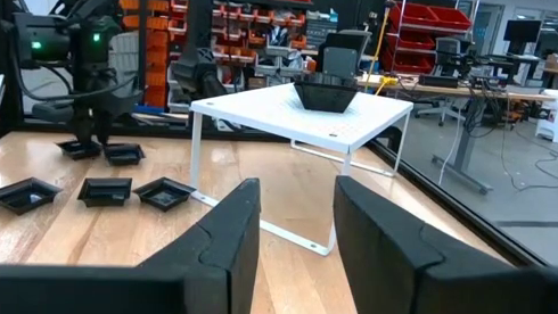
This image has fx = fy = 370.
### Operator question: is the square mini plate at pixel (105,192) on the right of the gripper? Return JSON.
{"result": false}

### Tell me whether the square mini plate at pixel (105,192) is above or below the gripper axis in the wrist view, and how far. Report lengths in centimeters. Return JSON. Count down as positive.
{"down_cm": 19.3}

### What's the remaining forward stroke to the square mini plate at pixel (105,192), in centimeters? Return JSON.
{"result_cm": 32.2}

